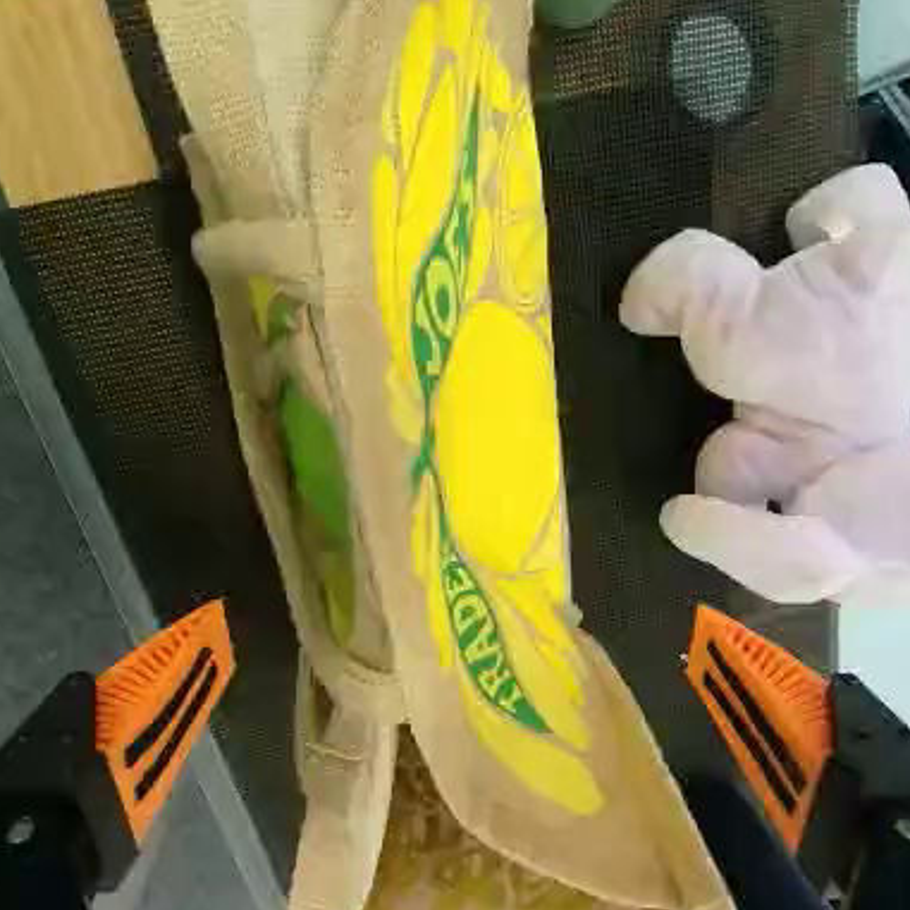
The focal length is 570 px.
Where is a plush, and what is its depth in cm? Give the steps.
Location: (851, 488)
Edge pixels: (746, 254), (876, 601)
Apparent size = √((876 − 746)² + (601 − 254)²) = 371 px
True size ≈ 24.2 cm
Distance = focal length × true size / apparent size = 570 × 24.2 / 371 = 37.2 cm
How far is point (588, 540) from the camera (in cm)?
52.1
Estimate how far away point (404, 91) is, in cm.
17.7
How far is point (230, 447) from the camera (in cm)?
45.4
